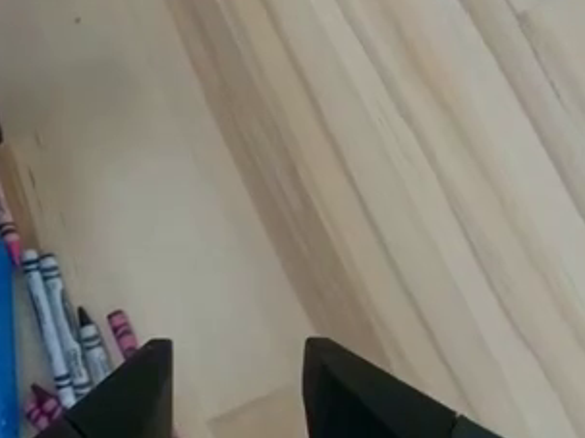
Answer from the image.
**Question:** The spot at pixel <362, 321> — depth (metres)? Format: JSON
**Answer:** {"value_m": 0.314}

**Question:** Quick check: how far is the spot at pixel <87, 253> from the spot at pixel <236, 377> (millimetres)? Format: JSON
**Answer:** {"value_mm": 98}

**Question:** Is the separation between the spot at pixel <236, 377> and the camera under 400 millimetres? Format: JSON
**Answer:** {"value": true}

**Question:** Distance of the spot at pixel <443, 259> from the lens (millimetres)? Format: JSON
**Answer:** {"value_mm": 325}

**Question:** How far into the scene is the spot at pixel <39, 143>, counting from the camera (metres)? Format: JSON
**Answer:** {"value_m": 0.321}

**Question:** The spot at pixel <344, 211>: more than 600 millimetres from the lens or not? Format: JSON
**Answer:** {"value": false}

